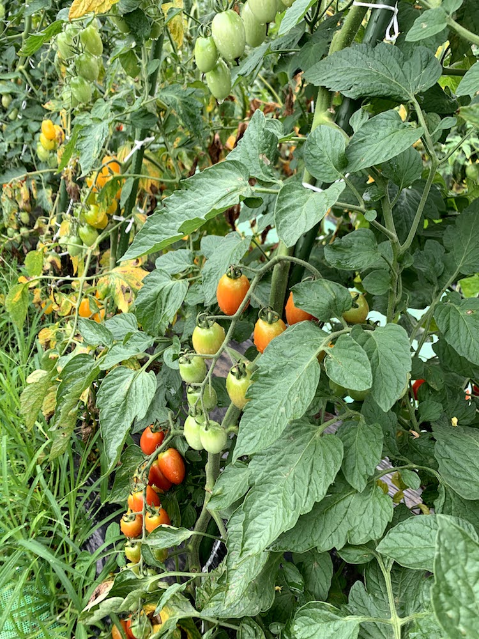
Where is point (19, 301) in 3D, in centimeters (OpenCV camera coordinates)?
(-53, -4, 124)

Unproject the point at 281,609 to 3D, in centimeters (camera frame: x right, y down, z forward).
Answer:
(6, 41, 72)

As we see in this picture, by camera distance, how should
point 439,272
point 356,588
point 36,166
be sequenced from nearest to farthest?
point 356,588 < point 439,272 < point 36,166

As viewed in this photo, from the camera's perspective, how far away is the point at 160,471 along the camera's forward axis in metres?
0.89

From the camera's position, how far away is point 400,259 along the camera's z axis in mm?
611

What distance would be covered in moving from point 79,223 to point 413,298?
2.74 ft

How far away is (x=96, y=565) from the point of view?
1.09 meters

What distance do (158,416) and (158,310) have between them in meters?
0.25

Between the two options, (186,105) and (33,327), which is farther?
(33,327)

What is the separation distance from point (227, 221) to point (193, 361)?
770mm

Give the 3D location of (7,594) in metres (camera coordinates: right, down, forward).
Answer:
(-0.47, 0.56, 1.04)

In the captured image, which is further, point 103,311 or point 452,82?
point 103,311

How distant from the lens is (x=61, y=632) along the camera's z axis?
965mm

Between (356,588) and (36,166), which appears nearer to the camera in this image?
(356,588)

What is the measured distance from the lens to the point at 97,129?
2.98ft

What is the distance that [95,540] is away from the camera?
46.2 inches

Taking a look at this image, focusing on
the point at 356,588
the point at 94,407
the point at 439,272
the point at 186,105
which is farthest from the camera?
the point at 94,407

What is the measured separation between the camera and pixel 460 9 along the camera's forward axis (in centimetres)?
73

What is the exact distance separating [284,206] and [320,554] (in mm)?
461

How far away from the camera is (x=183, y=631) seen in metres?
0.78

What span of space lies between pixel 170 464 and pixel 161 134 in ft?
2.38

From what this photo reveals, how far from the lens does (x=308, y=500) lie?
0.53 meters

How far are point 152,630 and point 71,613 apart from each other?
330 mm
